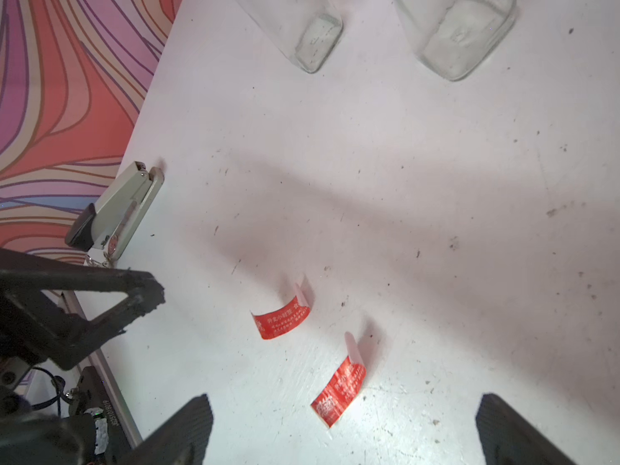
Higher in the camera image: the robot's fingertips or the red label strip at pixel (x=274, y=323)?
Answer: The red label strip at pixel (x=274, y=323).
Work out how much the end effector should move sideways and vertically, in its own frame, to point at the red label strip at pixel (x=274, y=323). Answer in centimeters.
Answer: Left: 6.0 cm; down: 6.4 cm.
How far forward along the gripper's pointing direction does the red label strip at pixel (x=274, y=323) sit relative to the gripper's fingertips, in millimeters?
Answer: Approximately 118 mm.
